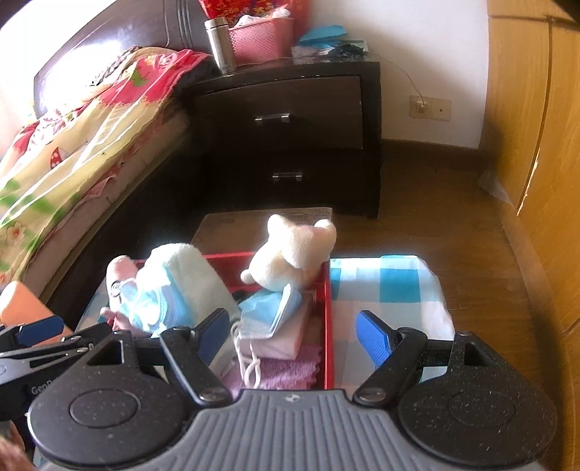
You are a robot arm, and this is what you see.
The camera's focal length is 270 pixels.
more distant of the surface at (133, 139) / the white plush near (294, 254): The surface at (133, 139).
sensor-to-surface at (293, 103) distance: 0.597 metres.
the white plush near (294, 254) → the surface at (514, 328) length: 0.634 metres.
greater camera distance (the surface at (406, 272), the surface at (514, 328)): The surface at (514, 328).
depth reading for the surface at (378, 391): 0.058 metres.
camera-to-surface at (382, 284) distance: 0.348 metres.
the surface at (133, 139)–the surface at (293, 103) distance: 0.396 metres.
the surface at (365, 190) depth (from camera): 0.746 metres.
